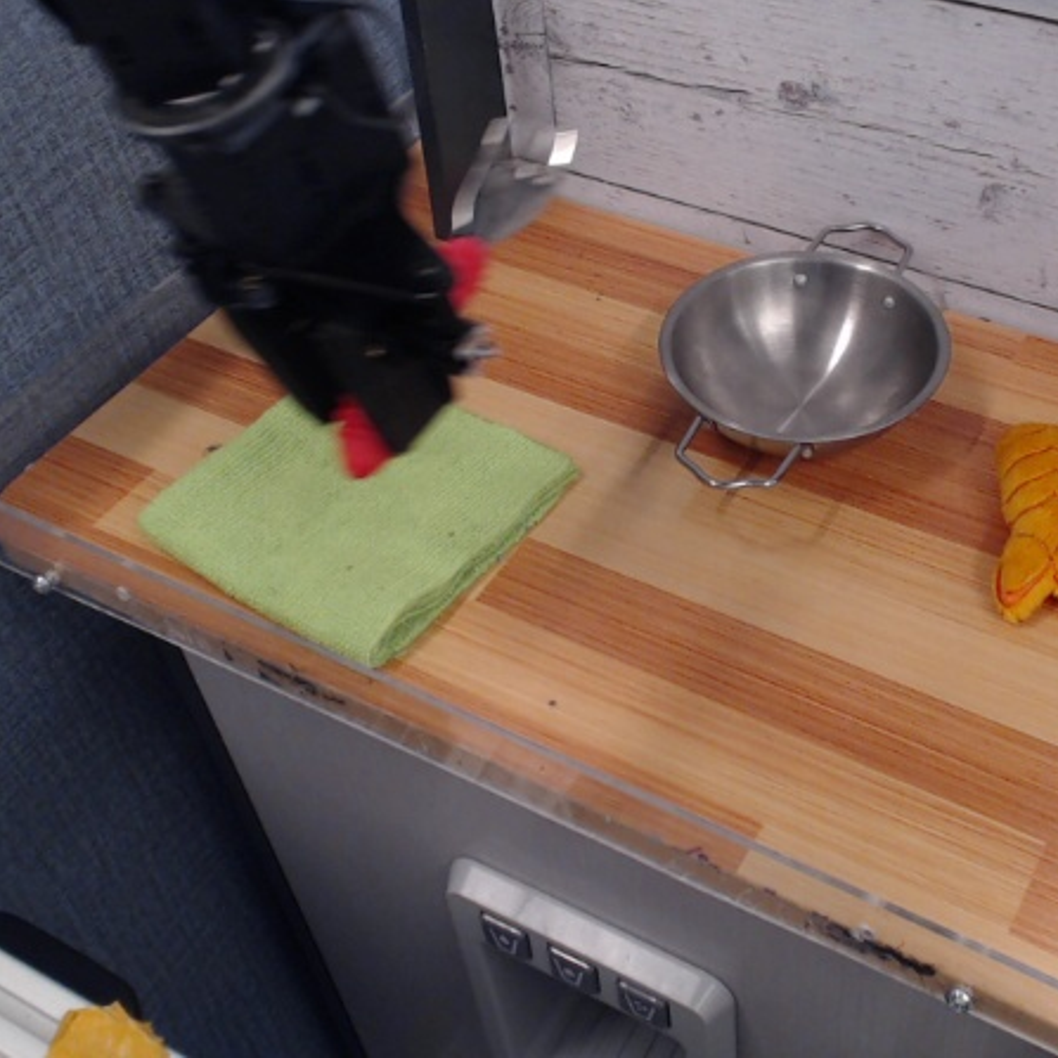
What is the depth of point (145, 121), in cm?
30.0
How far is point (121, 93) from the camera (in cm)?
30.9
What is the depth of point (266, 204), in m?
0.318
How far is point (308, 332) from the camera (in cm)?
38.2
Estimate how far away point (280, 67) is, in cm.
30.3
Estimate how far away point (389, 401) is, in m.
0.353
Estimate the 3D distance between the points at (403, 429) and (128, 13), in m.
0.117
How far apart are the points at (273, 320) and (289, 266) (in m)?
0.041
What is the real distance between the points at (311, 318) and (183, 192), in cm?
4.4
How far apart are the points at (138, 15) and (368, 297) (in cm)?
7.9
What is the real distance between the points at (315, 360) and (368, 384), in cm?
4.3
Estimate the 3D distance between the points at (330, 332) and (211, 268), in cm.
3.7
